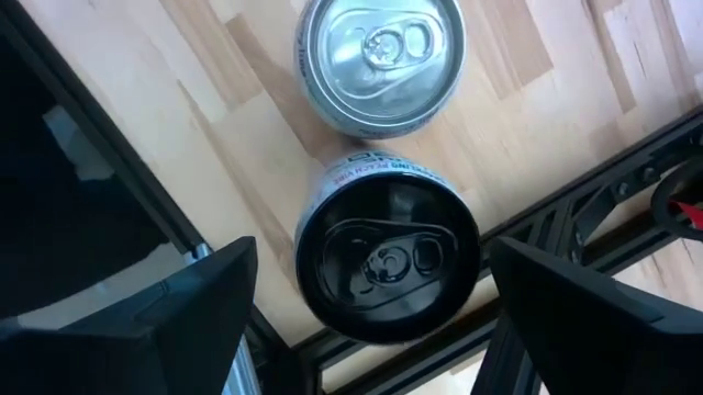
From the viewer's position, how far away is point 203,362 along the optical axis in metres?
0.07

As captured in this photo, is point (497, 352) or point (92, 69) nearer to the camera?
point (497, 352)

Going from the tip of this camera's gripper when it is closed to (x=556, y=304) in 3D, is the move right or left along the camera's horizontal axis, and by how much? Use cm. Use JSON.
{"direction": "right", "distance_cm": 3.6}

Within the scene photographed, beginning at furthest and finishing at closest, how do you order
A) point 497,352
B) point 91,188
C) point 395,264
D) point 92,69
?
1. point 91,188
2. point 92,69
3. point 497,352
4. point 395,264

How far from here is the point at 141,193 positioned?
0.26 m

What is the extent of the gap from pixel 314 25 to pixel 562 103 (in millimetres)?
211

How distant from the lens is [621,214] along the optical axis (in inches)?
10.93

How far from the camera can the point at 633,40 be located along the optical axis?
245 mm

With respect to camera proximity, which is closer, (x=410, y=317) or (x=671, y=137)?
(x=410, y=317)

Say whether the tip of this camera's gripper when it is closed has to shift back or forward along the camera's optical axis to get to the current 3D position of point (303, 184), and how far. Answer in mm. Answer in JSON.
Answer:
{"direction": "forward", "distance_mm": 156}

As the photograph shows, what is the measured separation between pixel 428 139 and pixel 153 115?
0.637 feet

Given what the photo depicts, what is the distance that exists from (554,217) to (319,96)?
8.01 inches

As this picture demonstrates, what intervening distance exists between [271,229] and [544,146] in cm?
21.4

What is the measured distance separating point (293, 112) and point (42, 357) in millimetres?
224

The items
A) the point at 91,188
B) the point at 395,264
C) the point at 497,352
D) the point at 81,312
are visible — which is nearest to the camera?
the point at 395,264

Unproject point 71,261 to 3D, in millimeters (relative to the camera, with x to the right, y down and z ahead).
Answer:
(-218, 51, 279)

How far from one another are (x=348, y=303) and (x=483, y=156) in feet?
0.62

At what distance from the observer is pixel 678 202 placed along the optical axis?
0.25 metres

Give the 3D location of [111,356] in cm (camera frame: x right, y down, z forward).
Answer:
(-3.3, 2.2, 4.9)

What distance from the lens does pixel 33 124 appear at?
0.804 feet

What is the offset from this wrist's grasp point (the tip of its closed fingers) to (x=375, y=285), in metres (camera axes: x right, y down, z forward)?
(-0.002, 0.011, 0.008)

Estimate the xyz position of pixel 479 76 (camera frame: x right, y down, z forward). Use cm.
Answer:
(9.1, -8.4, 24.8)

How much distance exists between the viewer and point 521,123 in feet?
0.85

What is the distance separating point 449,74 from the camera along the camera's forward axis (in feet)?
0.44

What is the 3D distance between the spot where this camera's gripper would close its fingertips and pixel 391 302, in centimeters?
2.0

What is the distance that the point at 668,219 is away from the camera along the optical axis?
0.825 feet

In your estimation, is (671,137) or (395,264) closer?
(395,264)
